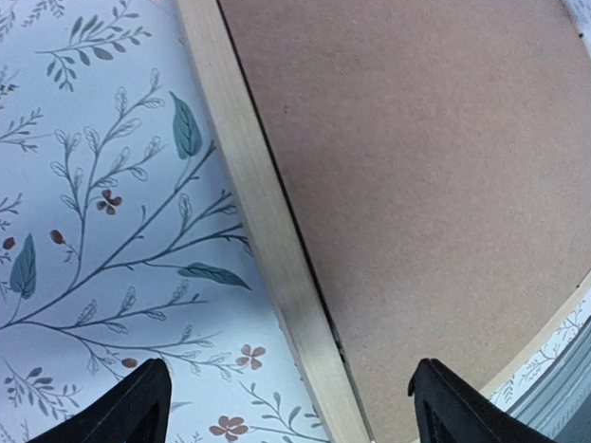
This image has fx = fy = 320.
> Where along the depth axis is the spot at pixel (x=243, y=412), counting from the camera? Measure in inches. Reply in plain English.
In this image, the depth of the spot at pixel (x=243, y=412) is roughly 6.0 in.
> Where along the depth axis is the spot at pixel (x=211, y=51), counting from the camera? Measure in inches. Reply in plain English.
In this image, the depth of the spot at pixel (x=211, y=51) is roughly 4.8 in.
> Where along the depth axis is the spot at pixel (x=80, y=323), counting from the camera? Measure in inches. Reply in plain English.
In this image, the depth of the spot at pixel (x=80, y=323) is roughly 5.1 in.
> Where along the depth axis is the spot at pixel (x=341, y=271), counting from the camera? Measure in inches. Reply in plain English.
In this image, the depth of the spot at pixel (x=341, y=271) is roughly 5.4 in.
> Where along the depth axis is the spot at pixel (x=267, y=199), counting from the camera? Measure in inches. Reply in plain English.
In this image, the depth of the spot at pixel (x=267, y=199) is roughly 5.1 in.
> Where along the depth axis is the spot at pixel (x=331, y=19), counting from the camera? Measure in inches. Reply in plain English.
In this image, the depth of the spot at pixel (x=331, y=19) is roughly 5.5 in.
